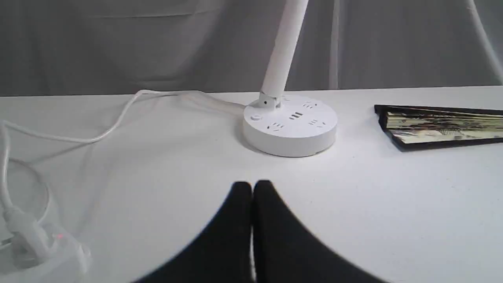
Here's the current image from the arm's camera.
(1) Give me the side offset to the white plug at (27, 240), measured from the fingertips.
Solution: Left by 180 millimeters.
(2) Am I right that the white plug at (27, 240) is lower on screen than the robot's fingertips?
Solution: Yes.
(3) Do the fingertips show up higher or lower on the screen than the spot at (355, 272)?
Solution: Higher.
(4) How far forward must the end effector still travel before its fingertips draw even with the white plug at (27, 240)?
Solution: 137 millimeters.
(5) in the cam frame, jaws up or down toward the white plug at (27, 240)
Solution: Down.
